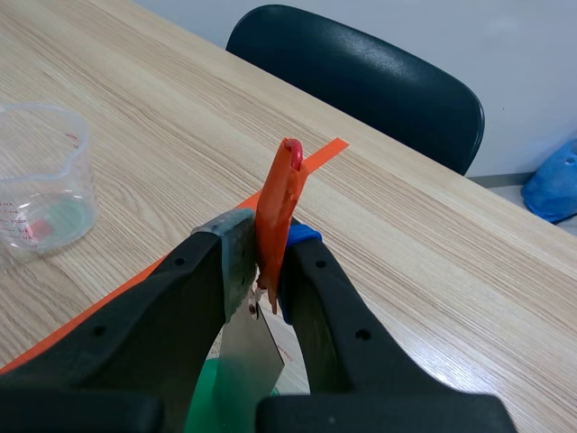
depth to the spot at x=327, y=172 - 16.3 inches
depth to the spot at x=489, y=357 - 11.3 inches
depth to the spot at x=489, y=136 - 56.1 inches
